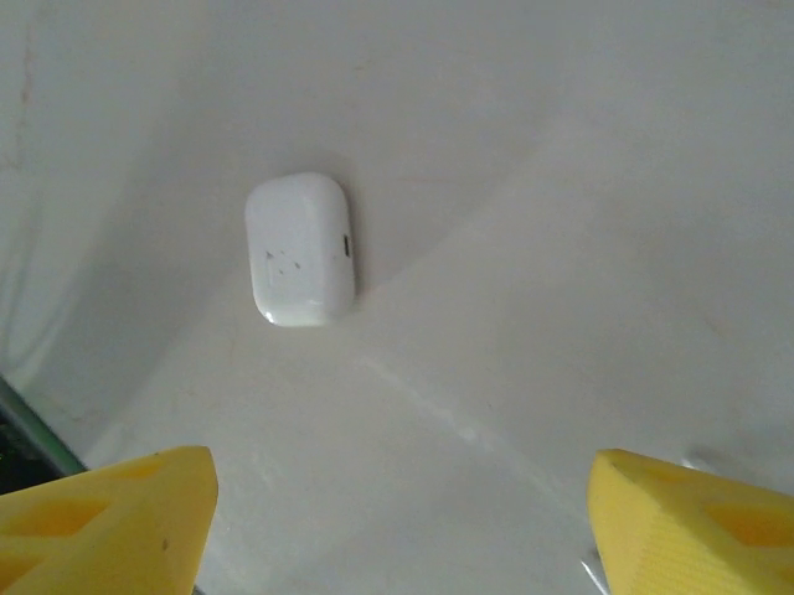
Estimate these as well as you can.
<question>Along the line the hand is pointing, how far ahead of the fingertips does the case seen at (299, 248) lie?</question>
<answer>4.3 inches.</answer>
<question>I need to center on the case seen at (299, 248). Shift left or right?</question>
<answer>Confirmed: left.</answer>
